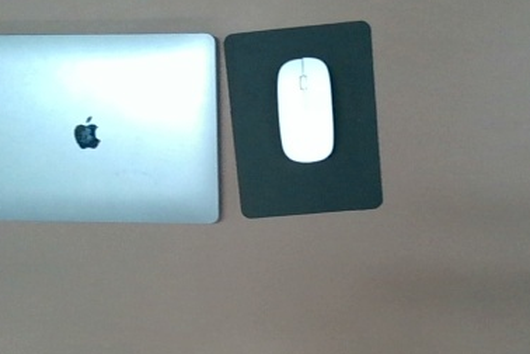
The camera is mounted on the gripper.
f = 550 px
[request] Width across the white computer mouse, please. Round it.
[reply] About 6 centimetres
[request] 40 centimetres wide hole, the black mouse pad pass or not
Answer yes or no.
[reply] Yes
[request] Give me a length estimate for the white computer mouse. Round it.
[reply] About 11 centimetres
